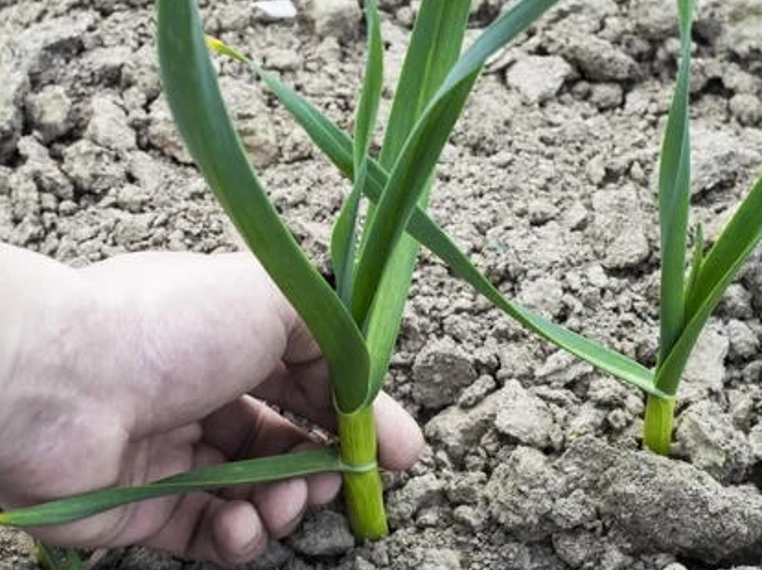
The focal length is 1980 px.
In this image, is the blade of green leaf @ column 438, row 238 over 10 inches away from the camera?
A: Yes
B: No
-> A
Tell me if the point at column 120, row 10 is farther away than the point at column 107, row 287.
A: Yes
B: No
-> A
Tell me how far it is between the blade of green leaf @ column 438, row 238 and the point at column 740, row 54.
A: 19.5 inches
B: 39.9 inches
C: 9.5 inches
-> C
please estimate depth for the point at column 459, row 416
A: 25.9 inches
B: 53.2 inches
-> A
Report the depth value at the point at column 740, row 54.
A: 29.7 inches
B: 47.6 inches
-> A
